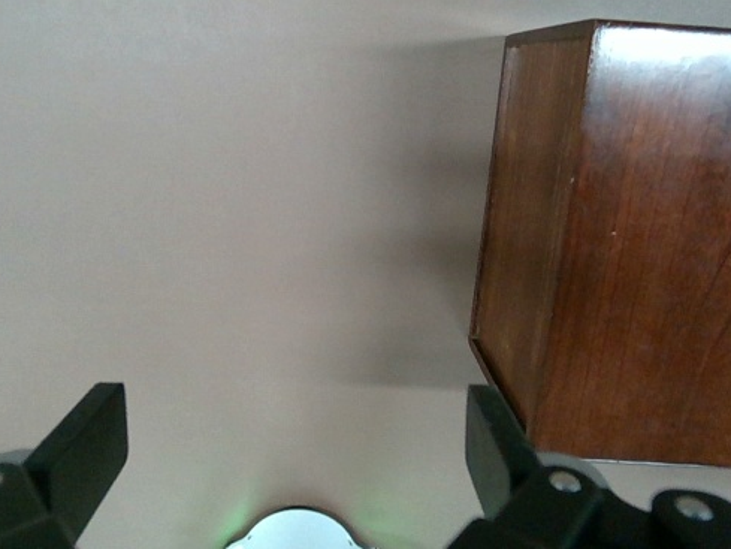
Give me the fingertip distance to the box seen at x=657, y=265. Round it. Use a full sentence.
The gap from the gripper tips to the box is around 37 centimetres.

